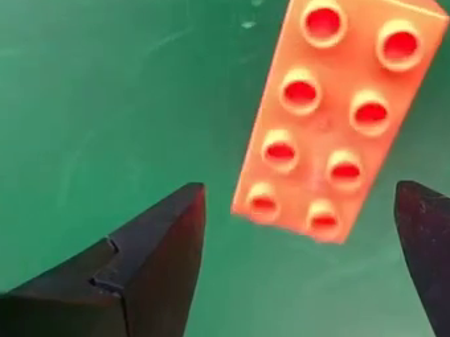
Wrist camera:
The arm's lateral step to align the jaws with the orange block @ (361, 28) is 0.9 cm right.
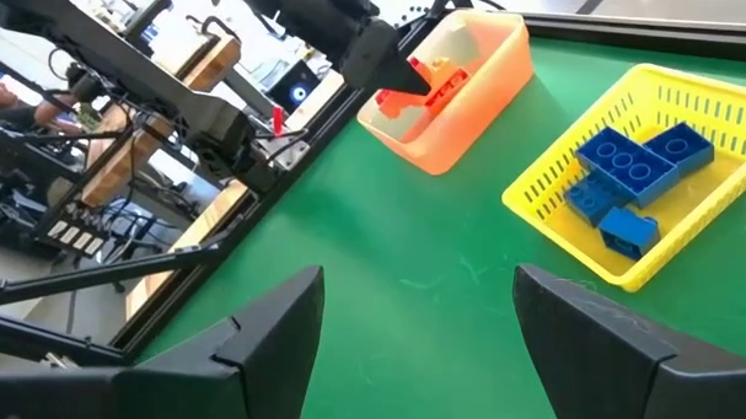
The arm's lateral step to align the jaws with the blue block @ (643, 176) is 16.7 cm right.
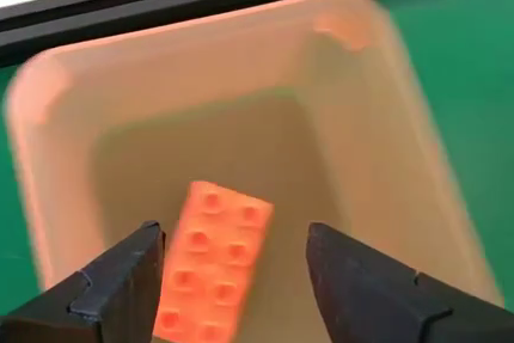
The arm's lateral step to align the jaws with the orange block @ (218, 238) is 0.3 cm left.
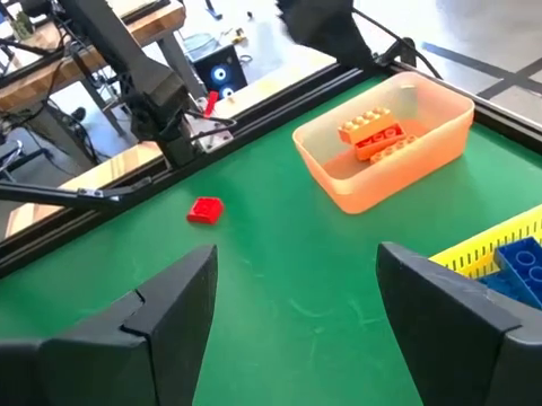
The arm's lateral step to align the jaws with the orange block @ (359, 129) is 10.4 cm right.
